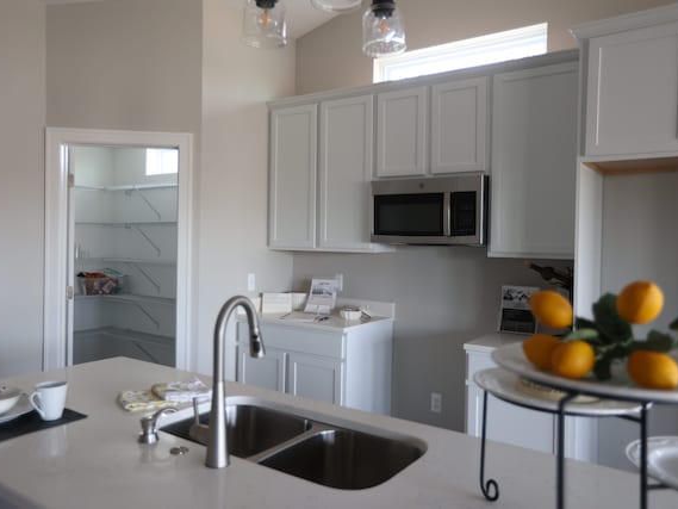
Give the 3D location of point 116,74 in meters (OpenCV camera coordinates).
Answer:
(-1.37, -1.11, 3.29)

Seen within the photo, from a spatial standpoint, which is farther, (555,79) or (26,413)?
(555,79)

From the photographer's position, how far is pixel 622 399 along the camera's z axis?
0.70 meters

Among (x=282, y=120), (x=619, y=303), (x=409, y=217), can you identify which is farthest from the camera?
(x=282, y=120)

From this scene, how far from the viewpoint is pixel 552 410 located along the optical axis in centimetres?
87

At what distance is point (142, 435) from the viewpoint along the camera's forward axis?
4.59ft

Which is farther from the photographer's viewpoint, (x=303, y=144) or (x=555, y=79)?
(x=303, y=144)

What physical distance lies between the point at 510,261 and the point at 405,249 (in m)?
0.71

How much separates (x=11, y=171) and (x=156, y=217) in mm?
1868

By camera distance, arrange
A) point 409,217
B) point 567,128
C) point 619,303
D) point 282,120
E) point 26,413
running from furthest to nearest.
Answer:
point 282,120, point 409,217, point 567,128, point 26,413, point 619,303

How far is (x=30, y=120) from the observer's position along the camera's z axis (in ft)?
10.5

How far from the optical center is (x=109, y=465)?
1.25 m

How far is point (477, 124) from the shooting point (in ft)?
9.75

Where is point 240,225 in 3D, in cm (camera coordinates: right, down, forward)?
(-68, -20, 368)

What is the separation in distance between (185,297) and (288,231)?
0.85 meters

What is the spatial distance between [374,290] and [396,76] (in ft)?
4.84

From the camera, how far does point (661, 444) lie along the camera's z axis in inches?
36.8

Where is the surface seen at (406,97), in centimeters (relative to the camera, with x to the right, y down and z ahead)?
(41, -94, 322)

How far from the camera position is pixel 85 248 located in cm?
501

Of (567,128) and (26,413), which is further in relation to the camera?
(567,128)

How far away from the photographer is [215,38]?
11.3ft

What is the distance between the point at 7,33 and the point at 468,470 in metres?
3.39

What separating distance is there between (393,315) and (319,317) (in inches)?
19.5
